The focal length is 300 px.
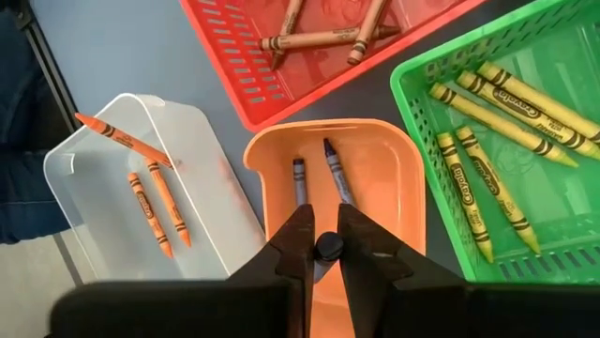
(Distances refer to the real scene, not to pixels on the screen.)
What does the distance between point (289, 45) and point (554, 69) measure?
15.6 centimetres

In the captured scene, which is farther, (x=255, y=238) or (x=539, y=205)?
(x=255, y=238)

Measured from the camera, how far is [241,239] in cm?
22.4

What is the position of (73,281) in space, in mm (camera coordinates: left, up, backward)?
(1261, -643, -1701)

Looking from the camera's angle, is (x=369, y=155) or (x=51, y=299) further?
(x=51, y=299)

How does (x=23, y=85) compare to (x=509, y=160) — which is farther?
(x=23, y=85)

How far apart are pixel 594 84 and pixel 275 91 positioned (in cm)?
18.5

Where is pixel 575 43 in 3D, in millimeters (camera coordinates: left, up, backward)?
(-152, 67, -165)

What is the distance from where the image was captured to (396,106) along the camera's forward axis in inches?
8.06

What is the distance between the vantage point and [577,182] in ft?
0.58

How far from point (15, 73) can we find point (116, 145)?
1.650 feet

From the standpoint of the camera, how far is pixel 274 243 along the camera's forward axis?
0.238ft

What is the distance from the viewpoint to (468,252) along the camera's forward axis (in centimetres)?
16.6

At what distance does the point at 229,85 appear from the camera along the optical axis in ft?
0.59

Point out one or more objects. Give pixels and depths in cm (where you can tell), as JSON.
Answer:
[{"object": "orange tray", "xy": [394, 189], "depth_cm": 21.0}, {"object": "red basket", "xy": [375, 56]}]

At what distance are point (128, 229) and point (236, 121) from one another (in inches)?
5.64

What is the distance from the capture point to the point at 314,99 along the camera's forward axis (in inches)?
6.45

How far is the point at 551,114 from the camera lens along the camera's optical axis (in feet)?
0.55
